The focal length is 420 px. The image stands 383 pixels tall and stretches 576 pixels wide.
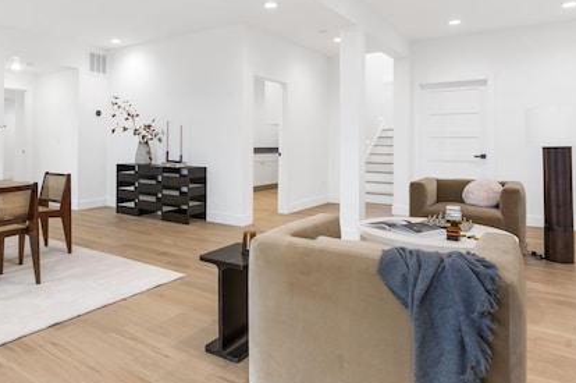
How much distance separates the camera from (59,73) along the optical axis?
22.5 ft

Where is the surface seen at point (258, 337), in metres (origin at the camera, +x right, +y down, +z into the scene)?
(-0.13, 0.57, 1.69)

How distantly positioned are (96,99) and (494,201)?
18.7 feet

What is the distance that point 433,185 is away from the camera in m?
4.59

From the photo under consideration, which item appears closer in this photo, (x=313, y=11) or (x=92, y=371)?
(x=92, y=371)

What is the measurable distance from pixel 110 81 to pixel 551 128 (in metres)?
5.98

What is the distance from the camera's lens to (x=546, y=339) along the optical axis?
2.56m

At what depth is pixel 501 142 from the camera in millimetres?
6071

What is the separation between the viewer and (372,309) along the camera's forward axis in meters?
1.42

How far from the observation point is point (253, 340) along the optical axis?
1.70 metres

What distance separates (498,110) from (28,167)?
799 cm

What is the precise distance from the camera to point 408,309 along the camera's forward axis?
4.37ft

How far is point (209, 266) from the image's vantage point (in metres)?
3.56

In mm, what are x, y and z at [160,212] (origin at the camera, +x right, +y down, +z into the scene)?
(-1775, 281, 5630)

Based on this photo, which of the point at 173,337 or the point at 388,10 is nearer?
the point at 173,337

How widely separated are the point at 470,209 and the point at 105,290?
3288 mm

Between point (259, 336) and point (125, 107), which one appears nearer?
point (259, 336)

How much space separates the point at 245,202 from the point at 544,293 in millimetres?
3201

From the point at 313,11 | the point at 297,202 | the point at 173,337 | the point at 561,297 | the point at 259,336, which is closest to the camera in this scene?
the point at 259,336

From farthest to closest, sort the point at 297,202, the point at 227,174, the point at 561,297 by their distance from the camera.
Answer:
the point at 297,202 → the point at 227,174 → the point at 561,297

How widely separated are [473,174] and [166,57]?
476 cm

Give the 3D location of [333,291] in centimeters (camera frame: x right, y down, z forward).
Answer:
(14, 33, 148)

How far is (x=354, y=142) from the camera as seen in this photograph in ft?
16.0
